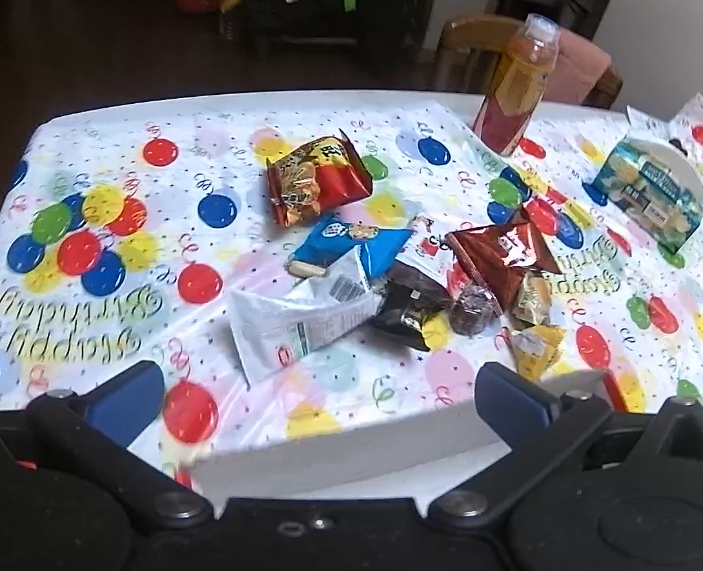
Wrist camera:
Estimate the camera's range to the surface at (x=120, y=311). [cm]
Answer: 36.8 cm.
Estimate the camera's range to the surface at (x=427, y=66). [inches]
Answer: 83.6 in.
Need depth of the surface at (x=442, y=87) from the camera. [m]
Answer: 0.951 m.
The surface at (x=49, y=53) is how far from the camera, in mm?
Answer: 1756 mm.
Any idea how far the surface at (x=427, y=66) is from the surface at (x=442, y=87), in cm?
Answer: 134.0 cm.
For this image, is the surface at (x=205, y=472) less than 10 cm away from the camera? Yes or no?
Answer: No.
